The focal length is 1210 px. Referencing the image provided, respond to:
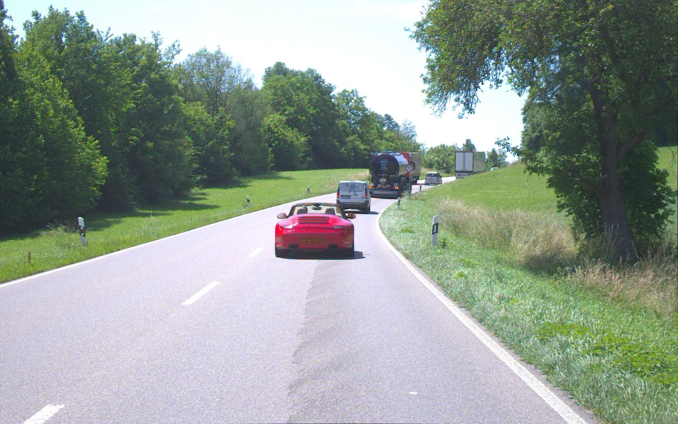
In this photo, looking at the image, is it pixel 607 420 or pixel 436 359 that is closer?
pixel 607 420

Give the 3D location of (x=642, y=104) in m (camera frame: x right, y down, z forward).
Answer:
(6.71, -2.25, 26.60)

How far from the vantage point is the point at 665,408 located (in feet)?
26.0

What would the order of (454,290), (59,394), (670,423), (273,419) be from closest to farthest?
(670,423) < (273,419) < (59,394) < (454,290)

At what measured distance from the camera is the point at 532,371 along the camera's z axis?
10.3 m

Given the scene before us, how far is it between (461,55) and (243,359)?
2054 centimetres

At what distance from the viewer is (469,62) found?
93.8 feet

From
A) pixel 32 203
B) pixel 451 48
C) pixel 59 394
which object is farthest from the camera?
pixel 32 203

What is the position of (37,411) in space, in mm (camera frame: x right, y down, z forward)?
(-2082, 1409, 8436)

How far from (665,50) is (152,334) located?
655 inches

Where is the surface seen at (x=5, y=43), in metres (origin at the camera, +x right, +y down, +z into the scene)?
(-20.86, -10.24, 76.23)

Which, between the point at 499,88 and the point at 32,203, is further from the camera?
the point at 32,203

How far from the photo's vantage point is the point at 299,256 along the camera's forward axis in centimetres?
2835

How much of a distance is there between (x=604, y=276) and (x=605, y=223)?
6.10 meters

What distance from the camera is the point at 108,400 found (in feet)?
29.2

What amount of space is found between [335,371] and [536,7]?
16.2 meters

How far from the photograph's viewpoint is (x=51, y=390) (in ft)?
31.0

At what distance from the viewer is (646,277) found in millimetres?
22932

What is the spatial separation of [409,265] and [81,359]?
14524 mm

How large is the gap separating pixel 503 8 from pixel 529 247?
11.6 meters

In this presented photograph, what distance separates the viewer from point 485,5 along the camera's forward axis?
27992mm

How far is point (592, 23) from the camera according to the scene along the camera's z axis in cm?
2609
